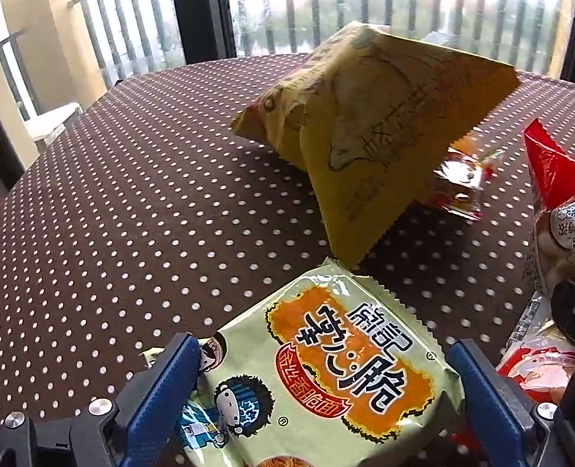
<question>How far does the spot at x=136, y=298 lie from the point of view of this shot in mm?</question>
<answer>Around 155 mm.</answer>
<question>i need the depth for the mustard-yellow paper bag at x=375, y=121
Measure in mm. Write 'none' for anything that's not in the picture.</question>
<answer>It's about 142 mm away.</answer>
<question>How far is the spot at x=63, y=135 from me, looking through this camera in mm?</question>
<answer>About 327 mm from the camera.</answer>
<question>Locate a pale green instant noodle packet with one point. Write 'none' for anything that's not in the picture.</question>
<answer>x=326, y=391</answer>
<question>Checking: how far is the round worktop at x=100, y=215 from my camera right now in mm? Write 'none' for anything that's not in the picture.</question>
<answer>Roughly 207 mm.</answer>
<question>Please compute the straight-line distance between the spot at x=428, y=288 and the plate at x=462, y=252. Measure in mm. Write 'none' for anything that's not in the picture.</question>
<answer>none</answer>
